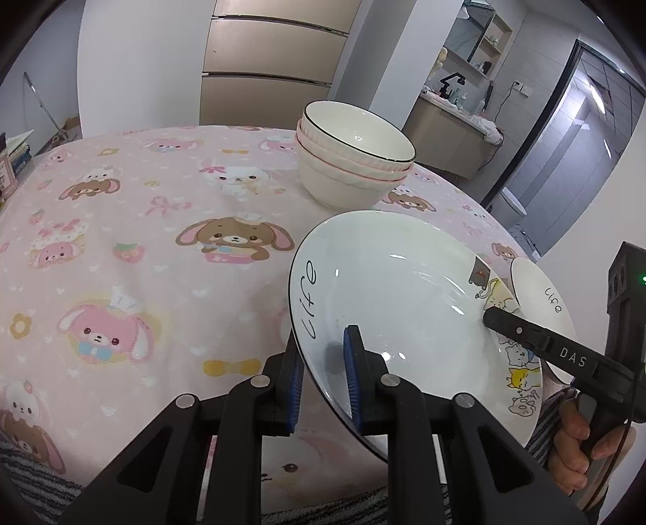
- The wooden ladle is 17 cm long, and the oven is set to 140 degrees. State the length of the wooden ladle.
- The wooden ladle is 17 cm long.
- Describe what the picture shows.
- A black hand-held gripper reaches toward a large white plate with cartoon designs, beside a stack of bowls on a table with a pink cartoon-print cover.
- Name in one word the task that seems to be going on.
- Grasping
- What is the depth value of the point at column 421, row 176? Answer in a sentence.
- The estimated depth of the point at column 421, row 176 from the camera is 40.9 cm.
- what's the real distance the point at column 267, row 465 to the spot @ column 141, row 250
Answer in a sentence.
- In the real scene, the point at column 267, row 465 and the spot @ column 141, row 250 are separated by 17.9 cm, point to point.
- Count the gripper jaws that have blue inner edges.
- There are two gripper jaws with blue inner edges.
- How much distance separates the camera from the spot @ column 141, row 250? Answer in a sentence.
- The depth of the spot @ column 141, row 250 is 16.2 cm.
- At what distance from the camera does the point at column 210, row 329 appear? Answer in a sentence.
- From the viewpoint of this photo, the point at column 210, row 329 is 14.6 cm away.
